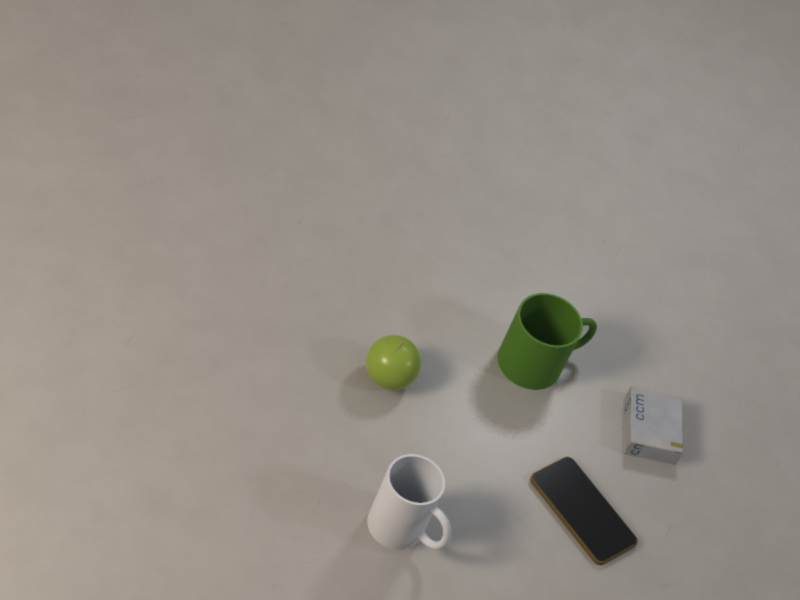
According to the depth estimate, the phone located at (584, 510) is 2.3 metres from the camera.
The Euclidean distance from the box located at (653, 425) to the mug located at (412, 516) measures 0.4 metres.
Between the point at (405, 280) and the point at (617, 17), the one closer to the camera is the point at (405, 280).
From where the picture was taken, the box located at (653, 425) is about 2.4 metres away.
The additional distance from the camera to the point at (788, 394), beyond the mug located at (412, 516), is 0.4 metres.
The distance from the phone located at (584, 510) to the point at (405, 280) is 0.4 metres.
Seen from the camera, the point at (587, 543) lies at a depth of 2.3 metres.
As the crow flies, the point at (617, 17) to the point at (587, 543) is 1.0 metres.
